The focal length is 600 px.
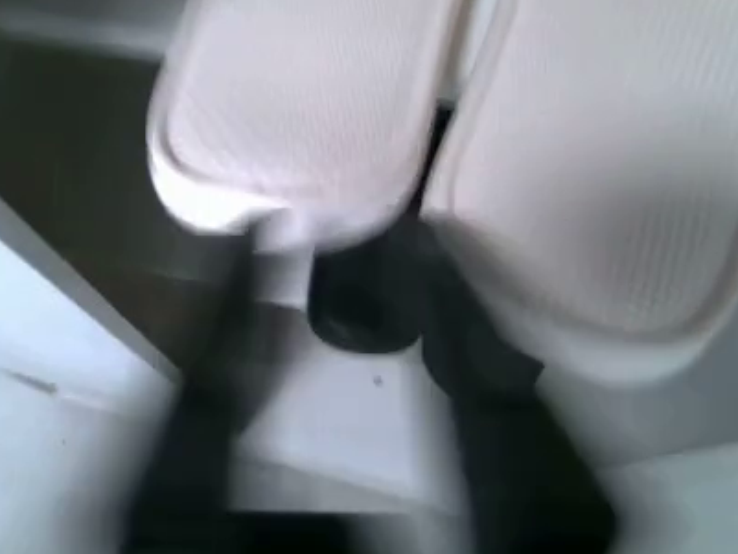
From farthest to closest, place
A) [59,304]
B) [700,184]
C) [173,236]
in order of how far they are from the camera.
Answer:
1. [173,236]
2. [59,304]
3. [700,184]

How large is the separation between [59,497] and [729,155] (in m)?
0.802

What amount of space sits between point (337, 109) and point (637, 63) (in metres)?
0.074

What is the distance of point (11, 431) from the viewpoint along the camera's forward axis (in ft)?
2.444

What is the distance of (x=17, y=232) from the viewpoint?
0.675 feet

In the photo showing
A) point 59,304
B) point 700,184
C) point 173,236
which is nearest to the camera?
point 700,184

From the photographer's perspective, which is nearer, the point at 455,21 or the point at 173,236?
the point at 455,21

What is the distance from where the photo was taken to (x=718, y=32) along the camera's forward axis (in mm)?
155

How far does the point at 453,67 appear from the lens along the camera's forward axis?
0.160 m

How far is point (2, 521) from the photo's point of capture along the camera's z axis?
0.711 m

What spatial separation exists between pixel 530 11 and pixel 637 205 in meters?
0.058

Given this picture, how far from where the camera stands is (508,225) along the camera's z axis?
0.475 ft

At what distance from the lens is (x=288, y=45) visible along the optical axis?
0.154 metres

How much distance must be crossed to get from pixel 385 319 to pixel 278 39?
9.58 inches

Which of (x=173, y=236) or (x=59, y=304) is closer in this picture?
(x=59, y=304)

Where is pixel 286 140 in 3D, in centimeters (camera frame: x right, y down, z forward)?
(-2.1, -3.3, 14.5)

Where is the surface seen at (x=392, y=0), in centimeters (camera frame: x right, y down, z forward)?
(0.6, -7.4, 15.9)

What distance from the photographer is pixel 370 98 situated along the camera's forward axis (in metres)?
0.149

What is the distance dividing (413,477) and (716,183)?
49.8 cm

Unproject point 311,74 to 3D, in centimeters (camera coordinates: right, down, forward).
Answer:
(-1.5, -5.2, 15.1)

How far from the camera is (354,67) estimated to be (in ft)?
0.498

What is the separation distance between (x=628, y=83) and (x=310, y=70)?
7.7 centimetres

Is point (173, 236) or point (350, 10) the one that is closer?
point (350, 10)
